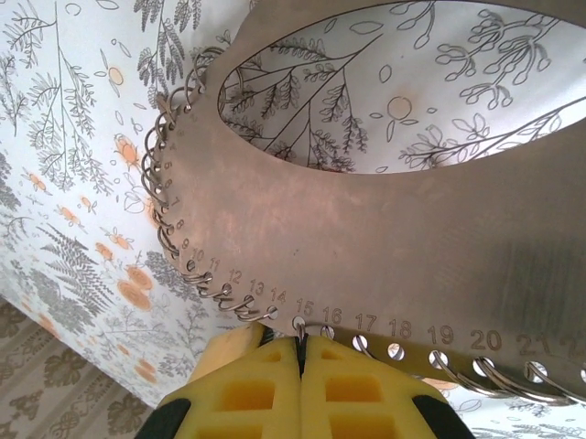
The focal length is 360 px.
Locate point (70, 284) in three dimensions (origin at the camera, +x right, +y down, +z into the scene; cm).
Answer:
(-26.5, 7.7, 41.5)

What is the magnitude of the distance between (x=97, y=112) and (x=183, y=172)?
74 mm

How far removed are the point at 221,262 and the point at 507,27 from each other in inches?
5.80

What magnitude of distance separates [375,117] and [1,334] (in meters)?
0.788

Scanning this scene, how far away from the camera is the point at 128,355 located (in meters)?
0.480

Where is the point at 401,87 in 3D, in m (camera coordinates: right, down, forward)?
(0.039, -0.048, 0.131)

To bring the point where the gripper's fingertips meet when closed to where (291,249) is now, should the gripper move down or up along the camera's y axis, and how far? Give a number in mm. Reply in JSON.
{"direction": "up", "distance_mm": 22}

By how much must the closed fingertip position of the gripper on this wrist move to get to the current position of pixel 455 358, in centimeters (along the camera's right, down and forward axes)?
(4.7, 0.6, 1.3)

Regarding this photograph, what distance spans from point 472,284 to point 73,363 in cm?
76.2

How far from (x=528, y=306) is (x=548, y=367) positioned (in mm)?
17

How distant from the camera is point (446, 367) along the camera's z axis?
10.6 centimetres

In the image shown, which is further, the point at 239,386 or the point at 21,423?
the point at 21,423

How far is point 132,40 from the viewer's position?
170 millimetres

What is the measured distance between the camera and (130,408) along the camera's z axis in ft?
2.161

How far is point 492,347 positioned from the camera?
10.3 cm

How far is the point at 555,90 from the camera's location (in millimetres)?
111

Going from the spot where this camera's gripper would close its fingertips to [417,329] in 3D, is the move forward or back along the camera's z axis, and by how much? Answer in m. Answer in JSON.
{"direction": "forward", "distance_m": 0.023}

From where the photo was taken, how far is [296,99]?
0.498 feet

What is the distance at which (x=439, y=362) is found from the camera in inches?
4.23

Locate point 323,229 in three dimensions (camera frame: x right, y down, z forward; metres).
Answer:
(0.012, 0.004, 0.149)

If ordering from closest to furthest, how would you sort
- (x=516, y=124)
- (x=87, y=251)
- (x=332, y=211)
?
(x=516, y=124) → (x=332, y=211) → (x=87, y=251)

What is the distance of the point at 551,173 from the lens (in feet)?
0.364

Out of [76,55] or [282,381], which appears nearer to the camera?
[282,381]

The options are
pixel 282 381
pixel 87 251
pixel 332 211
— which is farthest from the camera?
pixel 87 251

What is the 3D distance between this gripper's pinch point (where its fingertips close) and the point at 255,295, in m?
0.072

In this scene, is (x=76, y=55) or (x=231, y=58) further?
(x=76, y=55)

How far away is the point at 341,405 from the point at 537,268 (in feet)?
0.264
